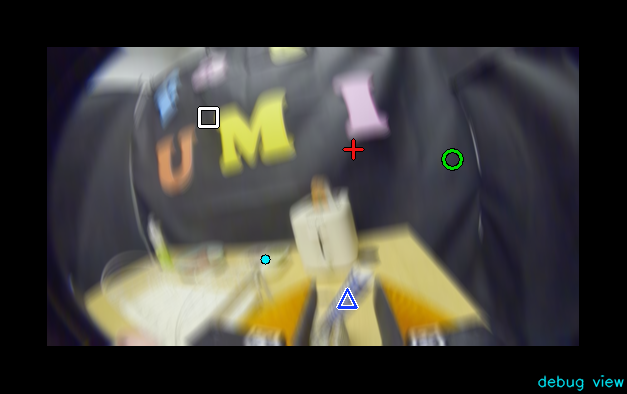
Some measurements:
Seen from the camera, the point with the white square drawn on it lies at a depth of 0.789 m.
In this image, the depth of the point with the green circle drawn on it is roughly 0.598 m.
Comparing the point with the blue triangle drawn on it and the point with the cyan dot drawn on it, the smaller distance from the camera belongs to the point with the blue triangle drawn on it.
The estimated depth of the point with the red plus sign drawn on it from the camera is 0.703 m.
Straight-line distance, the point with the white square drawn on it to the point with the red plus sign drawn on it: 0.720 m.
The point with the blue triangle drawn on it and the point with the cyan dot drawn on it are 0.504 m apart.
